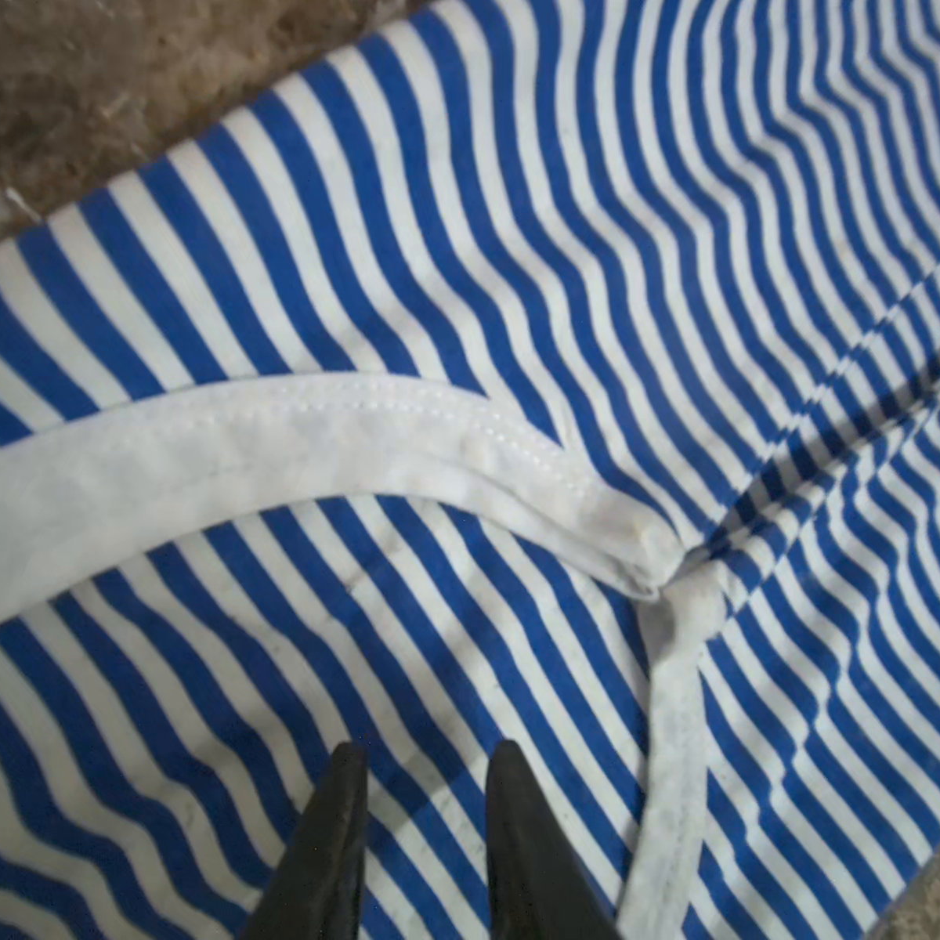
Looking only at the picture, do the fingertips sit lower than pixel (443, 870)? No
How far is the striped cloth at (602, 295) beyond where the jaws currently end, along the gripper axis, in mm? About 48 mm
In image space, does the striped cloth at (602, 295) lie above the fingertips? Yes
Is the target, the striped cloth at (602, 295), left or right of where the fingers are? Right
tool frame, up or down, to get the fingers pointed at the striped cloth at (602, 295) Up
